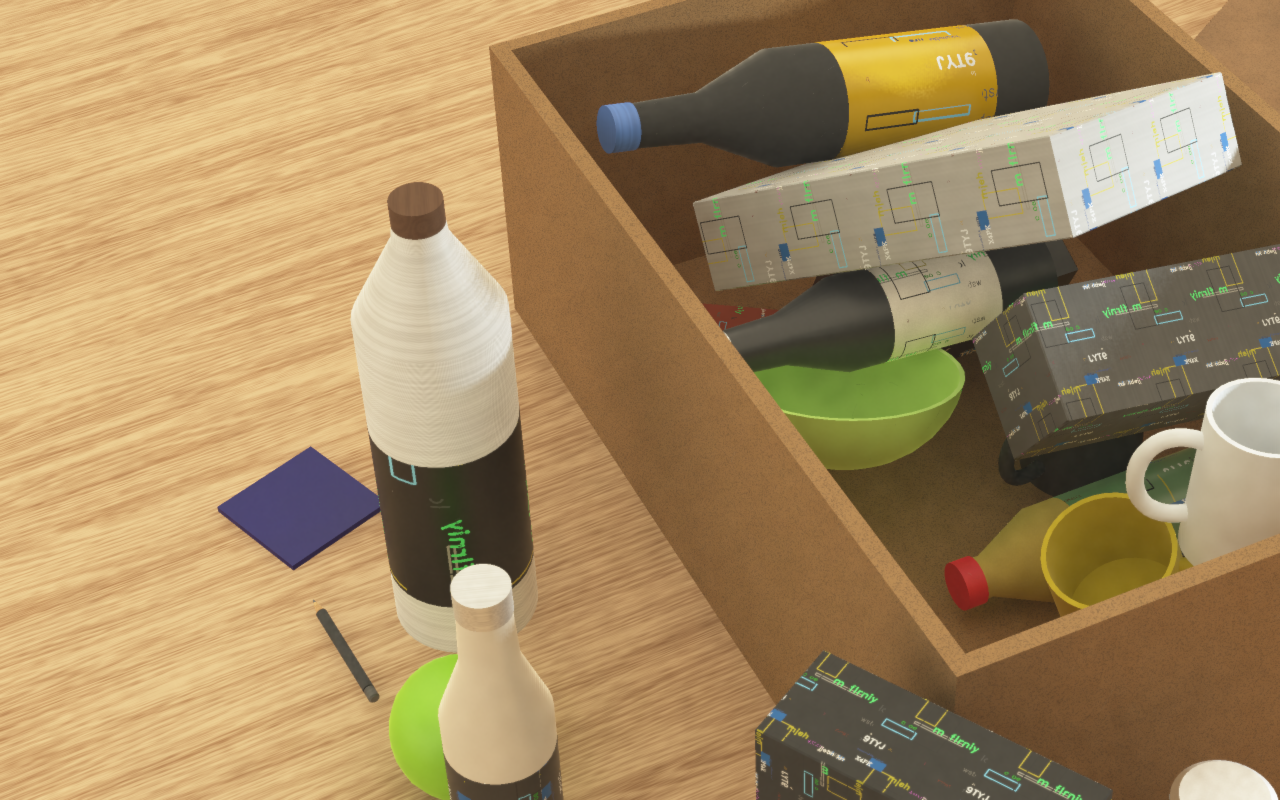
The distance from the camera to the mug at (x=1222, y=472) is 4 feet.
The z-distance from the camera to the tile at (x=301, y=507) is 5 feet.
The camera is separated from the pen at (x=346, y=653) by 5 feet.
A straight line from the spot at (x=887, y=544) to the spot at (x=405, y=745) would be 1 foot long.
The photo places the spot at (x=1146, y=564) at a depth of 5 feet.
